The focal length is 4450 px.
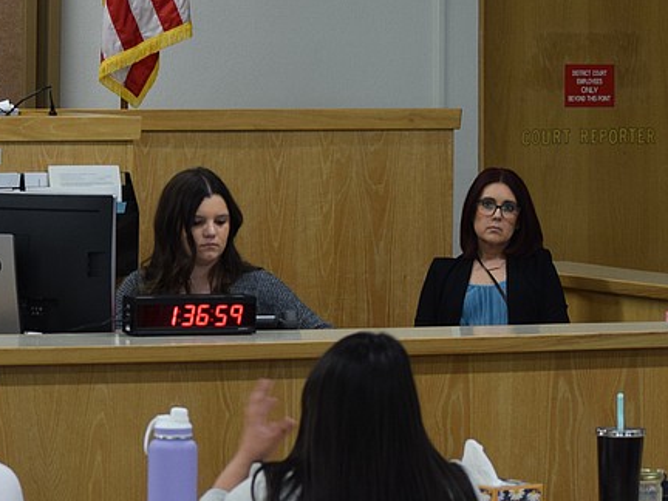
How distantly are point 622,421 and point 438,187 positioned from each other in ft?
26.6

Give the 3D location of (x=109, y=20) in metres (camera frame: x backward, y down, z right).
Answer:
(-16.24, -0.84, -0.82)

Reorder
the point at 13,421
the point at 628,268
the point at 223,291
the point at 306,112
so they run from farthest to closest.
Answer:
1. the point at 628,268
2. the point at 306,112
3. the point at 223,291
4. the point at 13,421

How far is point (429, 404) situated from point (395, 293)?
21.1 ft

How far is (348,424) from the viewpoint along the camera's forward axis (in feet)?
21.5

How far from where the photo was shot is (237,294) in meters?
11.8

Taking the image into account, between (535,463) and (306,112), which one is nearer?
(535,463)

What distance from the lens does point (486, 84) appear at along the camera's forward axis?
18984 mm

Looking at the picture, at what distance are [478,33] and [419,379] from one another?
28.8 feet

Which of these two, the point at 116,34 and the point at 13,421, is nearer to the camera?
the point at 13,421

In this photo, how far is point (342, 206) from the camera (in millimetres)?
16376

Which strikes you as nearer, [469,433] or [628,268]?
[469,433]

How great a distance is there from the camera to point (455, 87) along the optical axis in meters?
18.6

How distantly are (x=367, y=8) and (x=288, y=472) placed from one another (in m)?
11.8

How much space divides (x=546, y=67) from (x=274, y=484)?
12692 millimetres

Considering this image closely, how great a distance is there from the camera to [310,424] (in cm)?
663

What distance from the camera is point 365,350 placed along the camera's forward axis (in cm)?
658

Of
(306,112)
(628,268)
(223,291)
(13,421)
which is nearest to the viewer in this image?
(13,421)

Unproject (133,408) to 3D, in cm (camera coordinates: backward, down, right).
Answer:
(-957, 34, -43)

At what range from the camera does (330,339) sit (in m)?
10.0

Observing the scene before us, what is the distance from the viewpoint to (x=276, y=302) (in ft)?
40.2

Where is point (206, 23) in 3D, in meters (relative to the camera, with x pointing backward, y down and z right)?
(-18.06, -0.92, -0.52)

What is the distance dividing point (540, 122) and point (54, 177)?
7.05 meters
